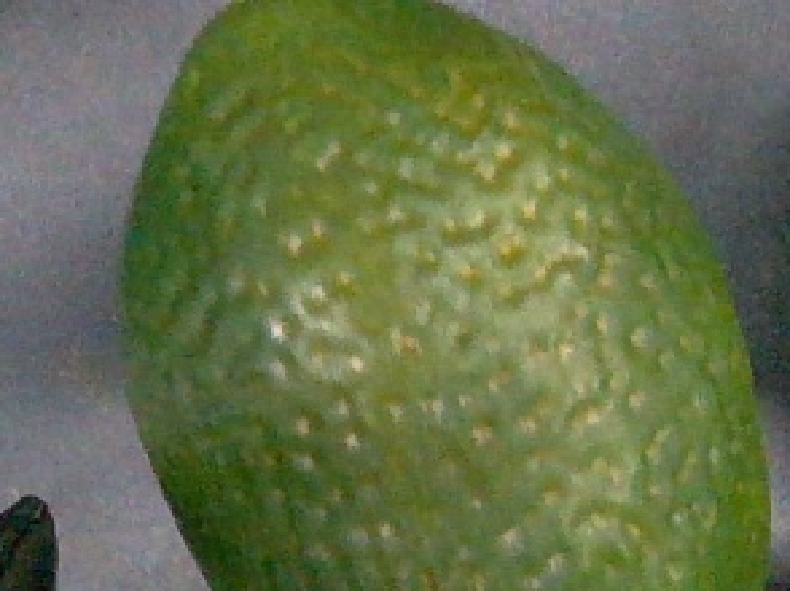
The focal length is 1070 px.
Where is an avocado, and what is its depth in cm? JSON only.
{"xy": [450, 377], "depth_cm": 7.9}
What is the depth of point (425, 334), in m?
0.078
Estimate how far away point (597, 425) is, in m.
0.081
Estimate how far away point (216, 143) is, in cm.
8.2
